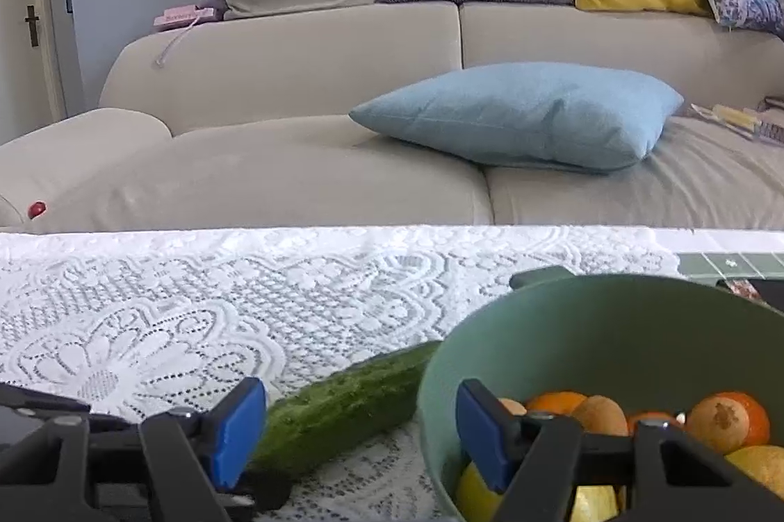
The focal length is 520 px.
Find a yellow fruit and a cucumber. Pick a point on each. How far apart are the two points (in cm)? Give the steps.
Yellow fruit: at (780, 470), depth ≈ 13.5 cm
Cucumber: at (336, 413), depth ≈ 24.7 cm
Gap in the image plane ≈ 16.8 cm
Depth gap = 24.7 − 13.5 = 11.2 cm
Straight-line distance = √(gap in the image plane² + depth gap²) = √(16.8² + 11.2²) = 20.2 cm
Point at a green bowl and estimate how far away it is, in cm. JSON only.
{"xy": [665, 344], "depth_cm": 23.5}
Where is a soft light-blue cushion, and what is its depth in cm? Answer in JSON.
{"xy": [537, 112], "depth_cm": 63.4}
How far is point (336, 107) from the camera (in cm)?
120.2
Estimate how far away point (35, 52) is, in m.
2.43
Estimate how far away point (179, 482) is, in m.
0.07
